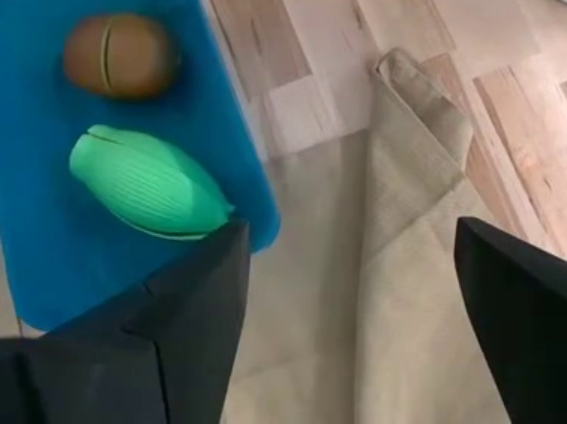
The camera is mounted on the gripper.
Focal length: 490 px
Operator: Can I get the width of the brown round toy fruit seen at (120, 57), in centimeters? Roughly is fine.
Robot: The brown round toy fruit seen at (120, 57): about 6 cm.
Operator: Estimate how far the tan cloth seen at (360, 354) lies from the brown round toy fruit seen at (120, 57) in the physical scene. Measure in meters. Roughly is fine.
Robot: Straight line: 0.20 m.
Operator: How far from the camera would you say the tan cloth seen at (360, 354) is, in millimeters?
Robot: Roughly 254 mm.
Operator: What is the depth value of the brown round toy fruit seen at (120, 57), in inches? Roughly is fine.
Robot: 10 in from the camera.
